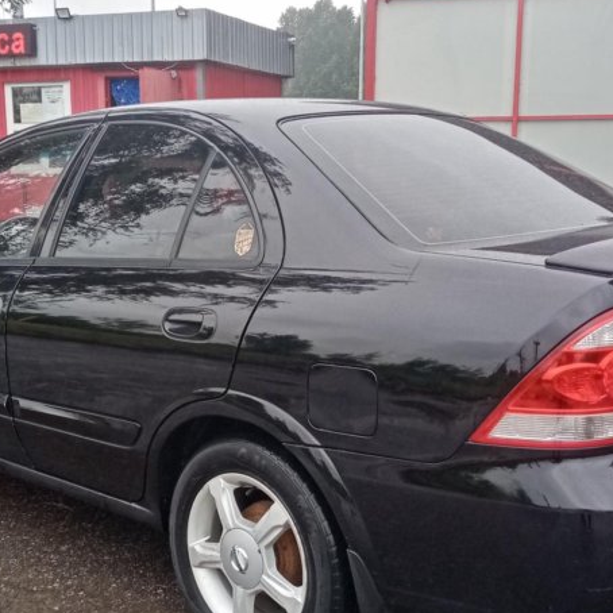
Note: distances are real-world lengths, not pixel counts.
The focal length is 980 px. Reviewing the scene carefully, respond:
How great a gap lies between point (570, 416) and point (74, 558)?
207cm

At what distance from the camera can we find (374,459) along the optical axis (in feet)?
7.44

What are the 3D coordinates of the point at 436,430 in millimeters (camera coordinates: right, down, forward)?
(287, 273, 2174)

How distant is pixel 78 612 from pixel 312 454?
3.73 ft

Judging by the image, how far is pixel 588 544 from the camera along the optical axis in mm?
2021

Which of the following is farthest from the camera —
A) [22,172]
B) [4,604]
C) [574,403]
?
[22,172]

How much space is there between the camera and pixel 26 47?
1437cm

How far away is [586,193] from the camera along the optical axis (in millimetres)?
3080

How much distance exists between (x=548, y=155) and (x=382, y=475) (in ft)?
5.17

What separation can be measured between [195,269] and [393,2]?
8.82 metres

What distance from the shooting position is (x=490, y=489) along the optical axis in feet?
6.90

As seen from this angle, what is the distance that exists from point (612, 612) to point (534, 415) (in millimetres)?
460

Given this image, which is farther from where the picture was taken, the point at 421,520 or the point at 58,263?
the point at 58,263

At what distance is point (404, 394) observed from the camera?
2.22 metres

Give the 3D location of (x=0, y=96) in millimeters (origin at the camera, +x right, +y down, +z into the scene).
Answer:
(-4625, -3171, 14868)

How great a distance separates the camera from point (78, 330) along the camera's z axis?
3005 mm

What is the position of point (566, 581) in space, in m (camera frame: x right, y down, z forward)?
(0.55, 0.58, 2.06)

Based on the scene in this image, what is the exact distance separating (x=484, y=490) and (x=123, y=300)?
1280mm

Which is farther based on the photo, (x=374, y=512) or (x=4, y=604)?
(x=4, y=604)

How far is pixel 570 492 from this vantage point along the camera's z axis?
203 cm

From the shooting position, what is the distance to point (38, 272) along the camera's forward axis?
323 cm

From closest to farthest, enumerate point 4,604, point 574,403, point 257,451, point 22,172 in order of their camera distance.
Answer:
1. point 574,403
2. point 257,451
3. point 4,604
4. point 22,172

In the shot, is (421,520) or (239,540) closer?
(421,520)
